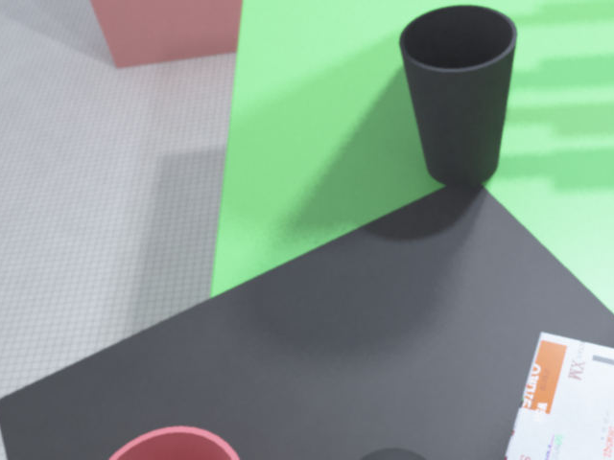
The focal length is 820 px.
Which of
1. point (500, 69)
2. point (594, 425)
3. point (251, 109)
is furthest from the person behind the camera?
point (251, 109)

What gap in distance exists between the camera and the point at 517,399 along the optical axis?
1.585ft

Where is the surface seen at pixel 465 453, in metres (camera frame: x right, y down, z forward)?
(0.090, 0.127, 0.465)

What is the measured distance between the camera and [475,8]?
1.861ft

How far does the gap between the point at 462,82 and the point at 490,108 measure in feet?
0.119

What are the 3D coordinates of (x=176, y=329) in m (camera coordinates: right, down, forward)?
(-0.090, 0.068, 0.561)

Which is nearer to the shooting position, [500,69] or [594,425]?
[594,425]

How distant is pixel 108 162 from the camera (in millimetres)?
1896

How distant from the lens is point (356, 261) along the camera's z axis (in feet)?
1.893

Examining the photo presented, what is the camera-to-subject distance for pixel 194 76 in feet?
6.823

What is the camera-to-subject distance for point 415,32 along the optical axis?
1.875 feet

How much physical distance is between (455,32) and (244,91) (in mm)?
225

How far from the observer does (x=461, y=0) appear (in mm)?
782

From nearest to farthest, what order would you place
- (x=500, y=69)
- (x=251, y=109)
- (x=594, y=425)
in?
(x=594, y=425) < (x=500, y=69) < (x=251, y=109)

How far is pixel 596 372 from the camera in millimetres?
269

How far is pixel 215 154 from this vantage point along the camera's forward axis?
72.90 inches

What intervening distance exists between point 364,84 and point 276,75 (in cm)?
8.5

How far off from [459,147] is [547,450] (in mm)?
347

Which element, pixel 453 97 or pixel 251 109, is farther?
pixel 251 109

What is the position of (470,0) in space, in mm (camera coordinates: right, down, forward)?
(155, -218, 779)

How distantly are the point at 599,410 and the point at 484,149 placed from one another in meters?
0.342

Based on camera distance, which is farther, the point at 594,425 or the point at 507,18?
the point at 507,18

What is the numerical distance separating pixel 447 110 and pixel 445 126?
16mm
